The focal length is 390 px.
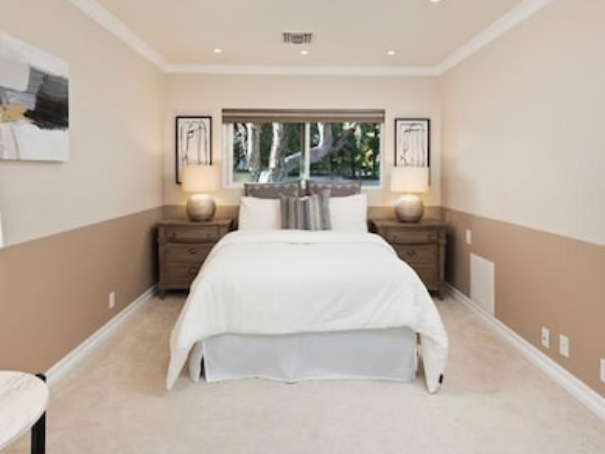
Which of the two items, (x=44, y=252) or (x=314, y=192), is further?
(x=314, y=192)

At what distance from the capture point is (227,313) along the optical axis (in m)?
2.39

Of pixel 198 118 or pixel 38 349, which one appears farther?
pixel 198 118

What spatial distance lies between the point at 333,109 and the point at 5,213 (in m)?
3.17

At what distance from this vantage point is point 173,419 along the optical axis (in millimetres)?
2118

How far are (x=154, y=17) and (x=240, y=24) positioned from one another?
64 cm

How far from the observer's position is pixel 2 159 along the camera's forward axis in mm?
1891

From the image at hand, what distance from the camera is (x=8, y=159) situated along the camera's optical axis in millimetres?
1927

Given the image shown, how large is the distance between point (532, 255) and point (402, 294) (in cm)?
103

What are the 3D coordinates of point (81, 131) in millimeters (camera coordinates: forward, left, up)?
(2586, 1489, 656)

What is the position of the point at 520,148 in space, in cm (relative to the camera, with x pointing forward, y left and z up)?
(279, -155, 58)

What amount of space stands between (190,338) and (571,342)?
85.8 inches

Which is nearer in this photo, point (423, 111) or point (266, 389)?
point (266, 389)

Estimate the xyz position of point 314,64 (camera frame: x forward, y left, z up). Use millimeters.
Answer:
(4031, -129, 1741)

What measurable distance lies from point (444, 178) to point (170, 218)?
9.88ft

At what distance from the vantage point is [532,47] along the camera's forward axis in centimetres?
256

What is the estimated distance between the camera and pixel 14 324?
2.09 m

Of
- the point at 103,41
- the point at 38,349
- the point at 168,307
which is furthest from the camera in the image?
the point at 168,307

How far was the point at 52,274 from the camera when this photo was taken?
93.7 inches

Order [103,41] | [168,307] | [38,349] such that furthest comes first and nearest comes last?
1. [168,307]
2. [103,41]
3. [38,349]

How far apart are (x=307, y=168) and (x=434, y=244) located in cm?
158

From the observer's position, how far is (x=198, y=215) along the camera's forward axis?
13.2 feet

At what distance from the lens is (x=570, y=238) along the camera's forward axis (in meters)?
2.33
